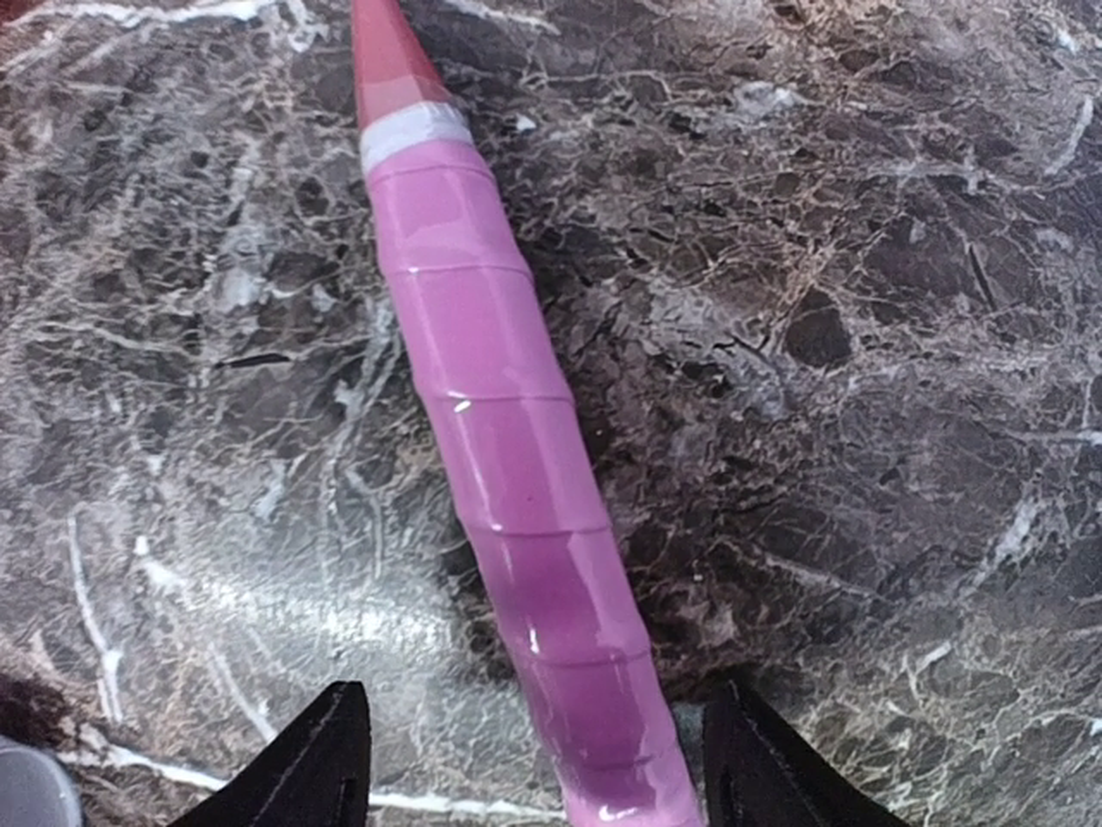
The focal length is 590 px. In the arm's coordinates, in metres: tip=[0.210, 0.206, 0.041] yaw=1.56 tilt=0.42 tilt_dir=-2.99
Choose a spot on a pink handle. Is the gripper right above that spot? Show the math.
Pink handle: pixel (491, 386)
Going straight down, the gripper lands at: (540, 689)
Offset right in the image ≈ -0.009 m
Offset up in the image ≈ 0.057 m
Image right, in the arm's axes = (cos(yaw), sin(yaw)) = (cos(1.56), sin(1.56)) = (0.011, 1.000)
Image up, in the arm's axes = (-sin(yaw), cos(yaw)) = (-1.000, 0.011)
Move = offset right · image right + offset up · image up = -0.009 · (0.011, 1.000) + 0.057 · (-1.000, 0.011) = (-0.057, -0.008) m
New position = tip + move = (0.210, 0.206) + (-0.057, -0.008) = (0.153, 0.198) m
Length of the move = √((-0.057)² + (-0.008)²) = 0.058 m
Lined up (within 0.02 m)? 0.058 ≥ 0.02, so no
